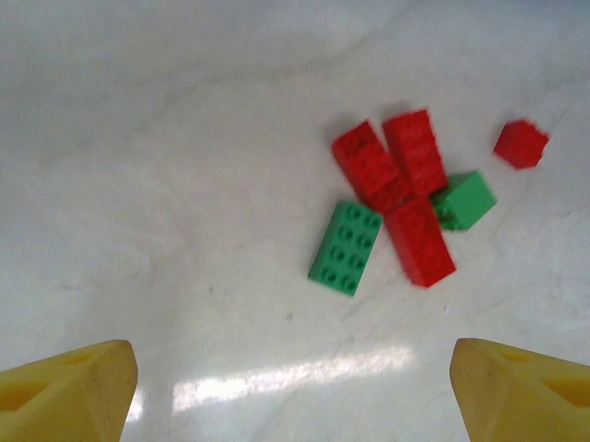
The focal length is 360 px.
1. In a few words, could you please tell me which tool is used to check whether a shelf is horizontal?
A spirit level
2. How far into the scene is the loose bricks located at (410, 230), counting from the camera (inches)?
10.7
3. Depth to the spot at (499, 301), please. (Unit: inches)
12.5
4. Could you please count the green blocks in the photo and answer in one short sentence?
There are two green blocks.
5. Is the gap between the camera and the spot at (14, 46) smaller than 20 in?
Yes
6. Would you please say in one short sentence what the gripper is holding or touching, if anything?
The gripper isn't holding anything.
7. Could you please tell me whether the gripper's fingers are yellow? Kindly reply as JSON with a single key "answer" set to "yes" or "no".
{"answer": "yes"}
